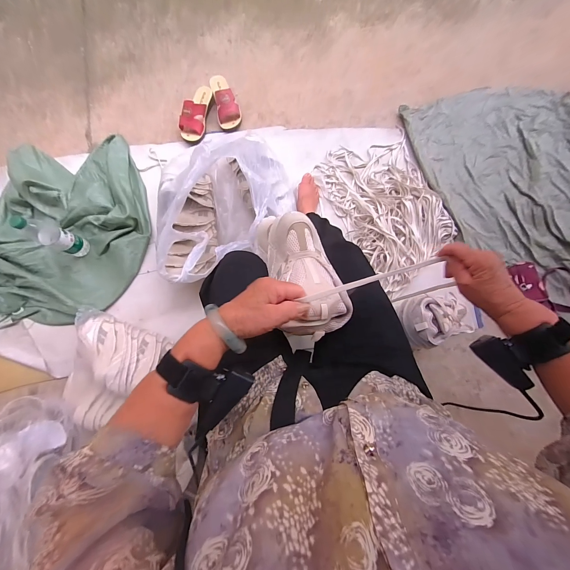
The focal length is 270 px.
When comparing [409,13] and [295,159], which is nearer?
[295,159]

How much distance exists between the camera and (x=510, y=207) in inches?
37.37

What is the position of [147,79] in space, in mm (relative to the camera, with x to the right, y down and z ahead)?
(-546, -816, 1056)

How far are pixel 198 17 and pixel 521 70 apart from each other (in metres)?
1.34

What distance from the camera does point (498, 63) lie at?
1040 millimetres

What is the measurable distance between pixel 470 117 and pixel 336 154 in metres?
0.55

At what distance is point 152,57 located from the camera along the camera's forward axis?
1.08 m

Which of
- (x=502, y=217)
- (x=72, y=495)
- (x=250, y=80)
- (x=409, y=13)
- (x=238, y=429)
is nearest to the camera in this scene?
(x=72, y=495)

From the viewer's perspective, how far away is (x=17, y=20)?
44.09 inches

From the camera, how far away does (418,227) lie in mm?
891

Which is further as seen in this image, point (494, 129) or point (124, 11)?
point (124, 11)

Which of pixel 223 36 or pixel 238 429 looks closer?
pixel 238 429

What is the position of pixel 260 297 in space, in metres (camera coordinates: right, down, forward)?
(-0.027, 0.014, 0.292)

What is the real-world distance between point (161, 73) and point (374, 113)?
86.0cm

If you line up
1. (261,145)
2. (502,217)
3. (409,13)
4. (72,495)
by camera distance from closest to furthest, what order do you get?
1. (72,495)
2. (261,145)
3. (502,217)
4. (409,13)

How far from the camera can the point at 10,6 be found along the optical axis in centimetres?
113.0

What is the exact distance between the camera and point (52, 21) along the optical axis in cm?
113.2

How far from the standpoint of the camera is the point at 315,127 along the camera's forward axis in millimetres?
1013

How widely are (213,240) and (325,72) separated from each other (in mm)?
866

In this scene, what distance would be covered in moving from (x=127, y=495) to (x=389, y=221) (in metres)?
0.90

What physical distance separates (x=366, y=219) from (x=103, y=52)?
125.2 centimetres

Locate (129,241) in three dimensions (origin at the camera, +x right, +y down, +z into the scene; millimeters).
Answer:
(-499, -140, 853)

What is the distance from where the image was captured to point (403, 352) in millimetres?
475
